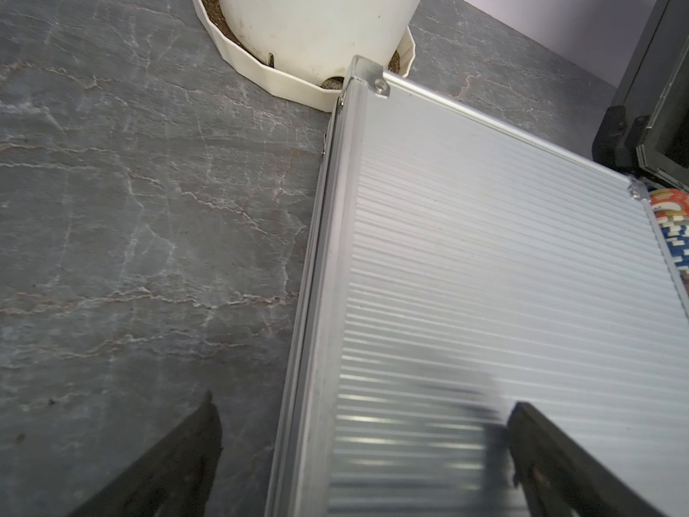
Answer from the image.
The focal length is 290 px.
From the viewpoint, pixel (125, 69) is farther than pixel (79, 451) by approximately 6.1 cm.
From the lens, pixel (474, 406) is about 9.5 cm away.
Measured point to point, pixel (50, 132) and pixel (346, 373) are 17.8 cm apart.
